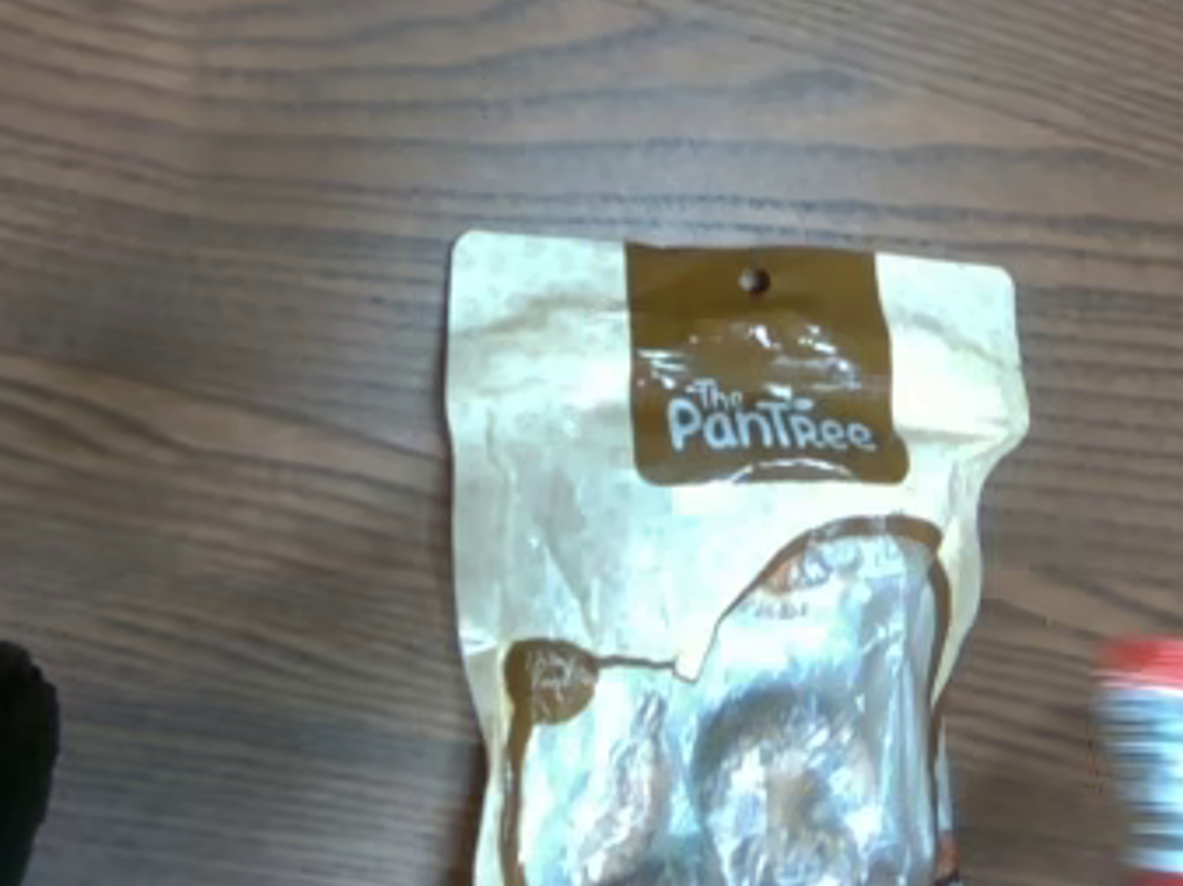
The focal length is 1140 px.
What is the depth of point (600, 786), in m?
0.274
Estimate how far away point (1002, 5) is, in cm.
32.4
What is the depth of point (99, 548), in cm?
26.6
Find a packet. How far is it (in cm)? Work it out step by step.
Location: (743, 407)
Edges: (456, 583), (978, 583)
Size in pixels = 978 - 456 = 522 px
True size ~ 14.2 cm
Depth = focal length * true size / size in pixels = 1140 * 14.2 / 522 = 31.0 cm
